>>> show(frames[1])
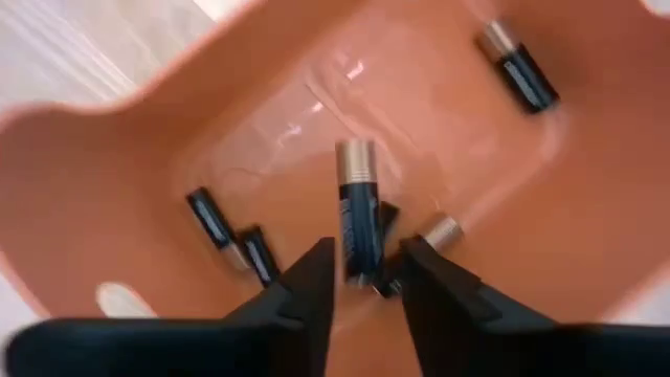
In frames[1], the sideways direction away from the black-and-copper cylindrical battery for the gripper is left.
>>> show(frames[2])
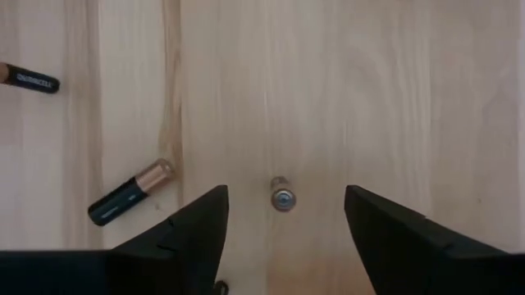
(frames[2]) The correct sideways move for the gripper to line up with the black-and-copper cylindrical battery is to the left.
